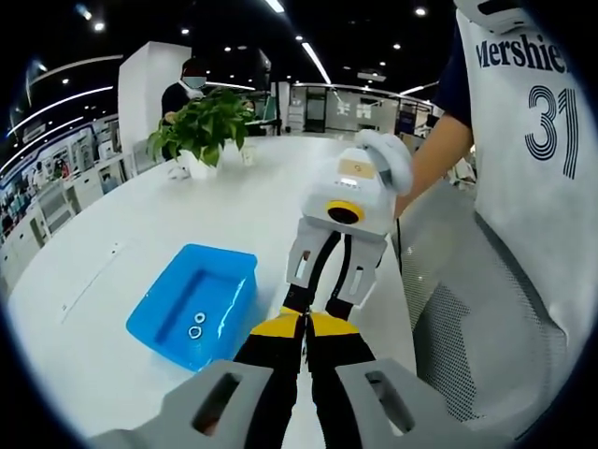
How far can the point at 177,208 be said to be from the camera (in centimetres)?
47.2

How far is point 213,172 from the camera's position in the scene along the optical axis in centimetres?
67.5

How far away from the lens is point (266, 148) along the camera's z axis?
1163 millimetres

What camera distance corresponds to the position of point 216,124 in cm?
51.3

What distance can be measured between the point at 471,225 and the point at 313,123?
6553mm

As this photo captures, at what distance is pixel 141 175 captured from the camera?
784 mm

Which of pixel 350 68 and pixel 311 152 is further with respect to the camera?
pixel 350 68

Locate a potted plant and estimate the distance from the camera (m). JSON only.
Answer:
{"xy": [201, 131], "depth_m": 0.514}

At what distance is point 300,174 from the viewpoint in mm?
714

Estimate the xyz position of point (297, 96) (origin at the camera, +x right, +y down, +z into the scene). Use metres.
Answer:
(-0.153, -4.266, 5.544)

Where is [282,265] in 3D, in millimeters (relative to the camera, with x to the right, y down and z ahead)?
(-32, 65, 317)

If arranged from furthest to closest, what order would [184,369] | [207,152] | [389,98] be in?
[389,98] → [207,152] → [184,369]

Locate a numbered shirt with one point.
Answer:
[523, 140]

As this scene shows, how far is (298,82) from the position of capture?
205.28 inches

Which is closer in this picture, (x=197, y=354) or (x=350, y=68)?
(x=197, y=354)

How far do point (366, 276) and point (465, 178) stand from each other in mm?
2340

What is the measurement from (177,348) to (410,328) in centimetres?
29.9

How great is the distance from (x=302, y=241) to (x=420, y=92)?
21.894 ft

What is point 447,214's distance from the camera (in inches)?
11.00
